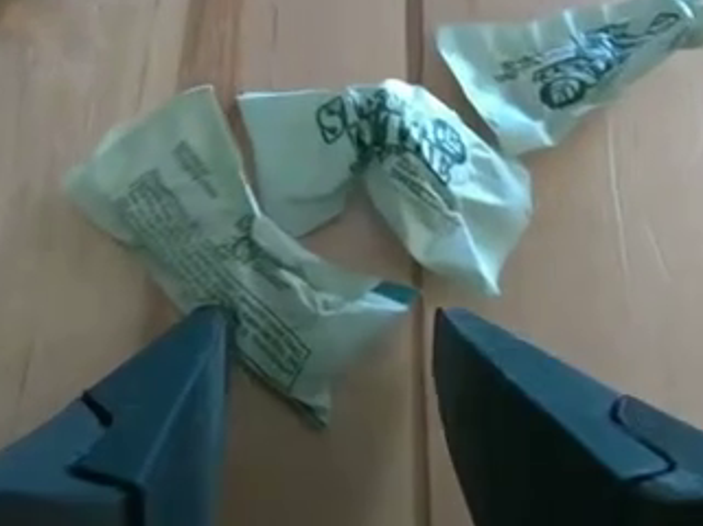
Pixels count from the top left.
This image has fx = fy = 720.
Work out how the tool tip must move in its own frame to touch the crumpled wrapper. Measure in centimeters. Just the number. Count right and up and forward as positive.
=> [-1.0, 1.2, 0.4]
